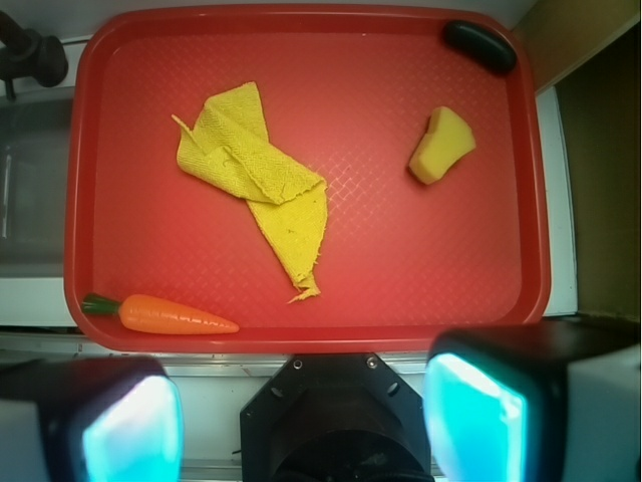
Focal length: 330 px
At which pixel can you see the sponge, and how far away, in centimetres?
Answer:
(442,146), 27.9 cm
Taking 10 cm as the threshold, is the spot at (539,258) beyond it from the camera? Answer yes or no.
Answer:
Yes
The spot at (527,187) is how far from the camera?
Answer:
29.0 cm, roughly.
